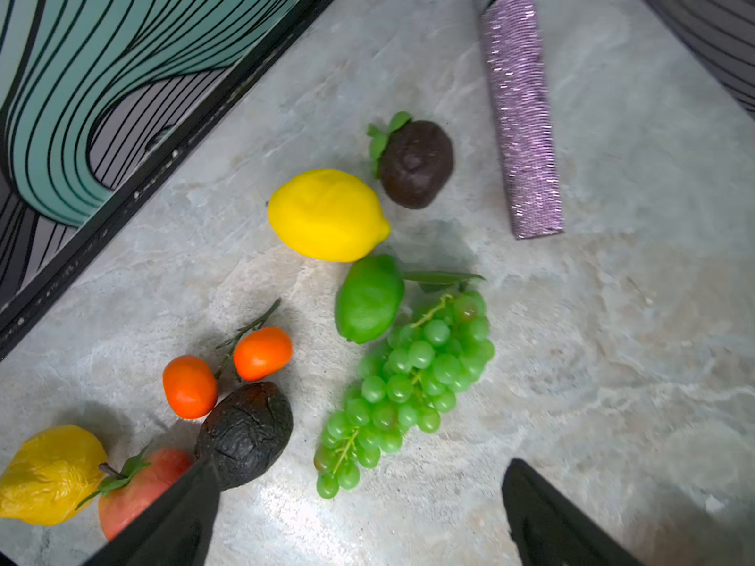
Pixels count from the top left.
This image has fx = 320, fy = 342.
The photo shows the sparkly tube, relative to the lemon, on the right.
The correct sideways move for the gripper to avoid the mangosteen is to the left.
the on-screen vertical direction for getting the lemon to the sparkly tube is up
